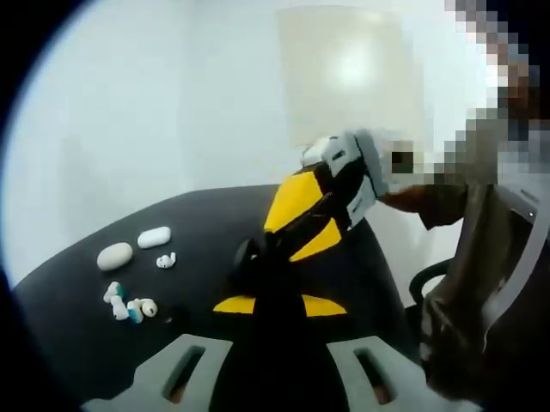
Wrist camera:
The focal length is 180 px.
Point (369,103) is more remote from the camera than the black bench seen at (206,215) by 17.8 cm.
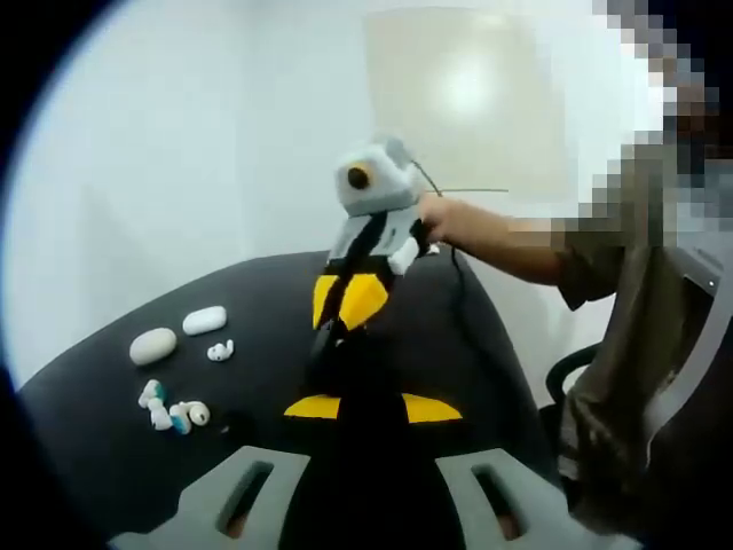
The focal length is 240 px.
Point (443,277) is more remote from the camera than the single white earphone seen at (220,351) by 18.0 cm.
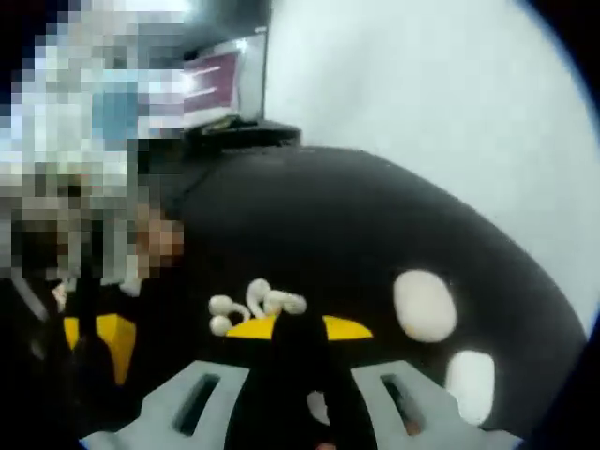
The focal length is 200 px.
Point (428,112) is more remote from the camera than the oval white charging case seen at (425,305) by 26.9 cm.
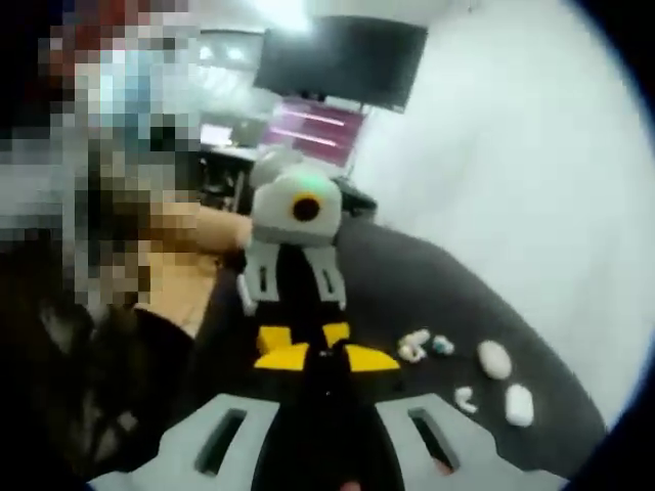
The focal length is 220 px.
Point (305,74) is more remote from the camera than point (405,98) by 10.3 cm.
